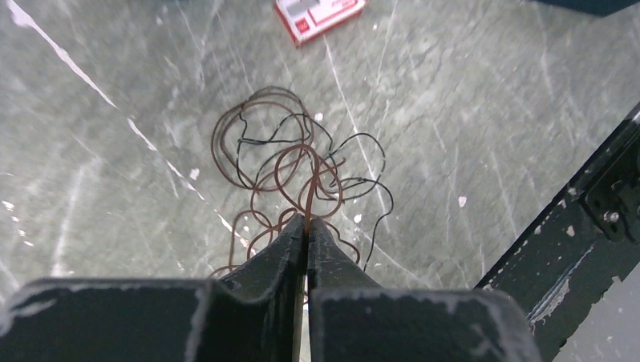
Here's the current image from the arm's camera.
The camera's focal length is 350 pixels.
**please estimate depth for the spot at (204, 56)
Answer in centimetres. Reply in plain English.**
I'd say 27.6 cm.

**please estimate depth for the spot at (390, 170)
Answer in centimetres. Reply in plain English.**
I'd say 31.3 cm.

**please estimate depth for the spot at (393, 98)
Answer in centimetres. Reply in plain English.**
I'd say 31.3 cm.

